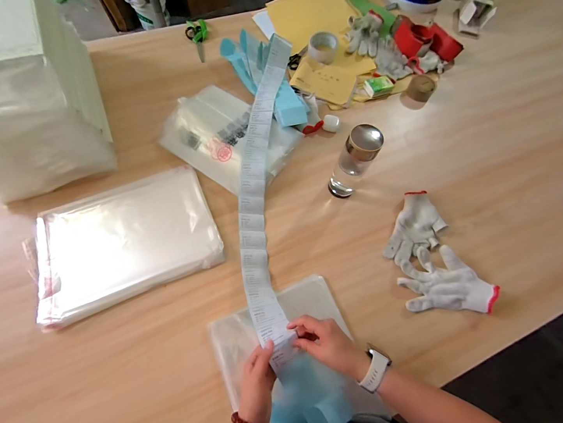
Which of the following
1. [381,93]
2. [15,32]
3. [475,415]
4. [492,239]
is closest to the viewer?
[475,415]

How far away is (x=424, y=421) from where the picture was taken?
328 mm

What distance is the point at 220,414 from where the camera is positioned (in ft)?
1.420

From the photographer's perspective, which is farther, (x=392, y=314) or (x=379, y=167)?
(x=379, y=167)

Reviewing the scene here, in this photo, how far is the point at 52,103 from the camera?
0.426 m

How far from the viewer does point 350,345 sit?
0.388 m

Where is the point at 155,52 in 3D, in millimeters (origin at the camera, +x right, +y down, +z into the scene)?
(-394, -496, 779)

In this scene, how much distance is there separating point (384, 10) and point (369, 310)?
3.289 ft

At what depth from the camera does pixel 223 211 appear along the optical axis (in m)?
0.582

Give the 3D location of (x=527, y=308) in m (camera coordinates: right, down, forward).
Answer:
(0.499, 0.197, 0.506)

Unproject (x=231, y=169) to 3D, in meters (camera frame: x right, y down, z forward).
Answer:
(-0.122, -0.102, 0.603)

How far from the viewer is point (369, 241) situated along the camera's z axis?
573 millimetres

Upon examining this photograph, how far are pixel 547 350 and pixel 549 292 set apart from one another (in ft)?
3.181

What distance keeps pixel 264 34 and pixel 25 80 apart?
67.9cm

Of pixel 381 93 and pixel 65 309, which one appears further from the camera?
pixel 381 93

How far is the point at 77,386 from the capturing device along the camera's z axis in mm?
456

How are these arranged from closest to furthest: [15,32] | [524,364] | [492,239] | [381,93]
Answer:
1. [15,32]
2. [492,239]
3. [381,93]
4. [524,364]

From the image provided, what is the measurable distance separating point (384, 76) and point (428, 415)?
793 millimetres

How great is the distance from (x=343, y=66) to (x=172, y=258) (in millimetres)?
732

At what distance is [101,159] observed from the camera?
573 mm

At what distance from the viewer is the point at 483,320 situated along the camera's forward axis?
0.495 metres

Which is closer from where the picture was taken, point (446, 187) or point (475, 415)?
point (475, 415)

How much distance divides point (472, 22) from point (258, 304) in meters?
1.212
